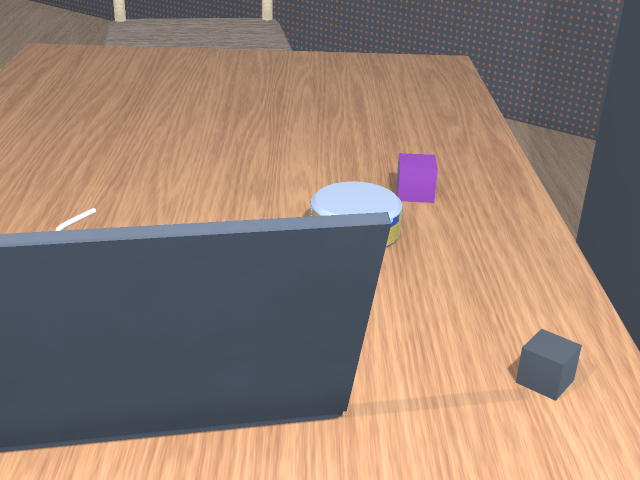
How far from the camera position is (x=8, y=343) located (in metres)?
0.44

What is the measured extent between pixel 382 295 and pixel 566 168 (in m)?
2.02

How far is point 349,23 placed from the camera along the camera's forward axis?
3185 mm

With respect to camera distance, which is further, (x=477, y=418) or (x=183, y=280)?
(x=477, y=418)

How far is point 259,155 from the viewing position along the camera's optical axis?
94.8 centimetres

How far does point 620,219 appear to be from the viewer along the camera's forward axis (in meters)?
1.30

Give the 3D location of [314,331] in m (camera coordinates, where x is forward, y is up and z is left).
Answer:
(0.475, -0.052, 0.003)

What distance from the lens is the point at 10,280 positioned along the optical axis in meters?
0.40

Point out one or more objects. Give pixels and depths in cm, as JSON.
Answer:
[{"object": "cube", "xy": [416, 177], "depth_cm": 84.1}]

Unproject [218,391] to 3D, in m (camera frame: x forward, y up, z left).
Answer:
(0.508, -0.092, 0.062)

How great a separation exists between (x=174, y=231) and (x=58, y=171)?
21.37 inches

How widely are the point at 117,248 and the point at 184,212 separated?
42.5 cm

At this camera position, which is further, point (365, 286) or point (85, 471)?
point (85, 471)

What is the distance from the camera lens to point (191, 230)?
398 mm

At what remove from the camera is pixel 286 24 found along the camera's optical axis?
3.36m

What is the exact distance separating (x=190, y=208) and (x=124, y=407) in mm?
347

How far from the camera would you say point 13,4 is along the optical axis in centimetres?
417.7
